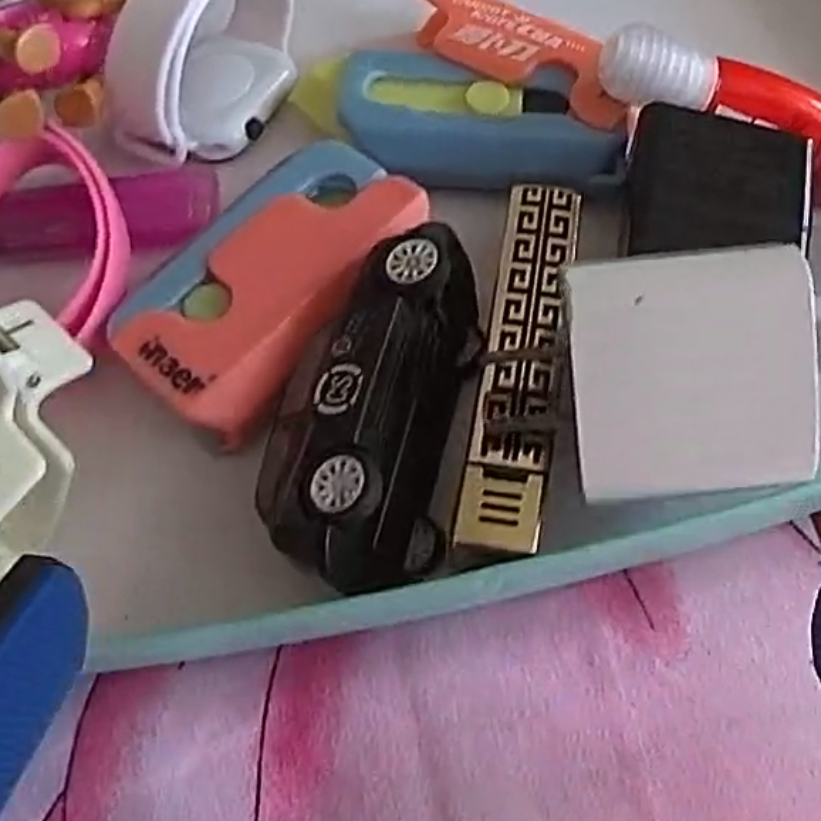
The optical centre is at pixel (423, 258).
Operator: Could you estimate the x, y, z coordinates of the black toy car relative to the camera? I'd like them in centimeters, and the axes are x right, y up, z backward.
Robot: (-1.4, -2.1, -14.3)
